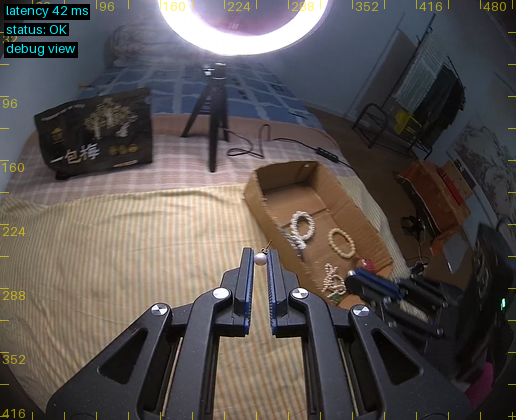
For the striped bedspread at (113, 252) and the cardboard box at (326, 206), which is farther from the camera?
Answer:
The cardboard box is further away.
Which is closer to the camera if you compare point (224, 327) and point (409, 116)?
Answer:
point (224, 327)
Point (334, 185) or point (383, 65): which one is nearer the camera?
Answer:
Point (334, 185), I think.
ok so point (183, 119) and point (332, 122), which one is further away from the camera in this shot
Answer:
Point (332, 122) is more distant.
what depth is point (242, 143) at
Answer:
Around 46.2 cm.
